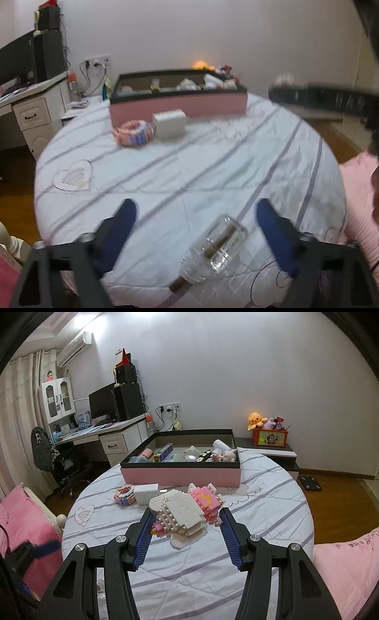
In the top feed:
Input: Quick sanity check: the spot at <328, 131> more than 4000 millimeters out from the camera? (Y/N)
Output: N.
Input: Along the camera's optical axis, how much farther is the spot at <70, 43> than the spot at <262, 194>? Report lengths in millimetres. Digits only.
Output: 834
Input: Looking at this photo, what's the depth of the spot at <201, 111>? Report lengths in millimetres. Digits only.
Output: 350
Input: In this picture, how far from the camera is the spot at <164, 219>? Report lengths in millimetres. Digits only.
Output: 160
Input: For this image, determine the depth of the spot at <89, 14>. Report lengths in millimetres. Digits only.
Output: 932
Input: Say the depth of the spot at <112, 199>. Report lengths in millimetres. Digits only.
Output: 176
